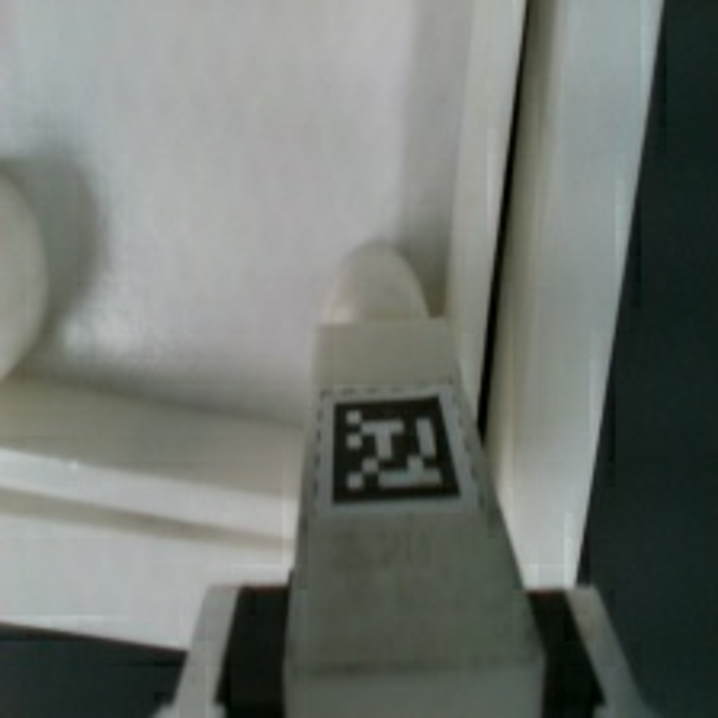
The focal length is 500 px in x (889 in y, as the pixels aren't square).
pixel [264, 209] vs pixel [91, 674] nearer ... Pixel [264, 209]
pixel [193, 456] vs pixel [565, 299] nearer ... Pixel [565, 299]
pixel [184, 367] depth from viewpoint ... 15.5 centimetres
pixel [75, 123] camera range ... 14.1 centimetres
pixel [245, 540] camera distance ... 14.0 centimetres
